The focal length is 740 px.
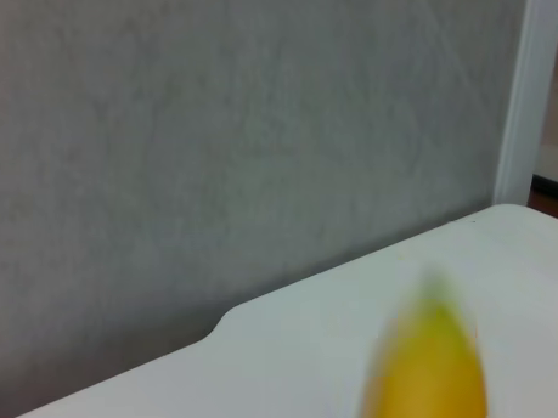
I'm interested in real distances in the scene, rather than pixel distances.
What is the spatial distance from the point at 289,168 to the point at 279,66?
8.7 cm

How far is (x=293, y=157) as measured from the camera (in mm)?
594

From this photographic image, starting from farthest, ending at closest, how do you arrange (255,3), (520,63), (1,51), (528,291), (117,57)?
(520,63) → (528,291) → (255,3) → (117,57) → (1,51)

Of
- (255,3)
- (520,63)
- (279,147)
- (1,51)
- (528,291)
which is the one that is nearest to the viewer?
(1,51)

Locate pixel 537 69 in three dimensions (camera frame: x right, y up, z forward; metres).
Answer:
(0.257, 0.139, 0.761)

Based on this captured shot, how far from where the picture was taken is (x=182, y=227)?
21.55 inches

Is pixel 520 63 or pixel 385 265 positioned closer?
pixel 385 265

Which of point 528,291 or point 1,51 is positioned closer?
point 1,51

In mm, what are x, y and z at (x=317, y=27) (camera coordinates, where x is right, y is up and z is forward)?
(29, 137, 561)

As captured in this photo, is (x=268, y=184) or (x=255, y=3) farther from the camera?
(x=268, y=184)

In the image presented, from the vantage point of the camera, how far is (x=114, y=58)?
0.464 meters

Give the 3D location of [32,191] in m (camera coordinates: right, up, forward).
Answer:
(-0.155, 0.011, 0.459)

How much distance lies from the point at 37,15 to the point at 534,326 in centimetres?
42.9

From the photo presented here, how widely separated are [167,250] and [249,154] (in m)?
0.096

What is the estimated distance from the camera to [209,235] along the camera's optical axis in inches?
22.31

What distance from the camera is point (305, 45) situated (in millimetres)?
561

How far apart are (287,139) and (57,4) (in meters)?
0.215

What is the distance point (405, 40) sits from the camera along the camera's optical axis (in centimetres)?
62.7

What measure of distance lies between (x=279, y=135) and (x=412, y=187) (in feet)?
0.612

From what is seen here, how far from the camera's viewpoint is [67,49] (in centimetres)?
44.2

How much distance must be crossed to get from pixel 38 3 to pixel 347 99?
27.1 centimetres

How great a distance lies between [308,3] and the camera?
1.795 ft

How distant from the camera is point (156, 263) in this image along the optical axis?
1.781 feet
